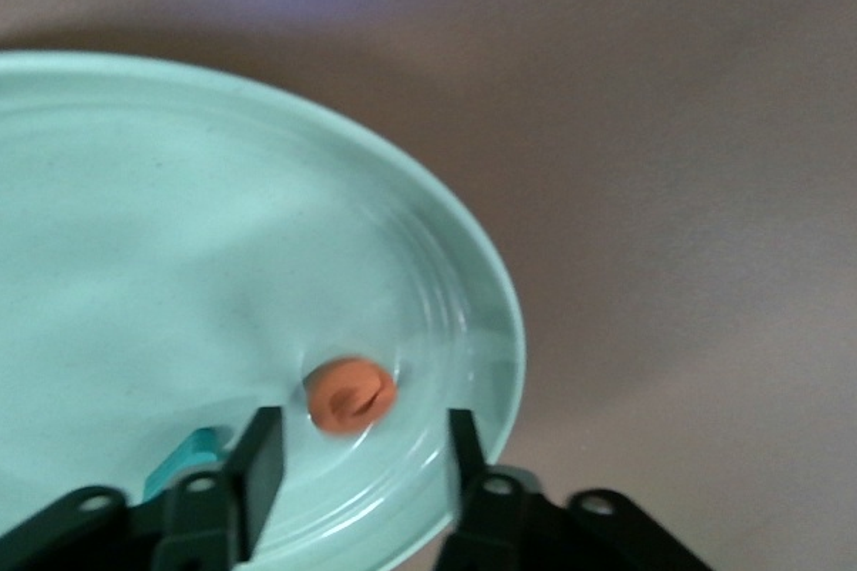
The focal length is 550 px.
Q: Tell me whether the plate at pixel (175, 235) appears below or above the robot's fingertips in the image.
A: above
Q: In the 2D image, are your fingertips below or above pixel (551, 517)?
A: above
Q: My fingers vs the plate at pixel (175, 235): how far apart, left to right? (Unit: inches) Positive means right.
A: -1.8
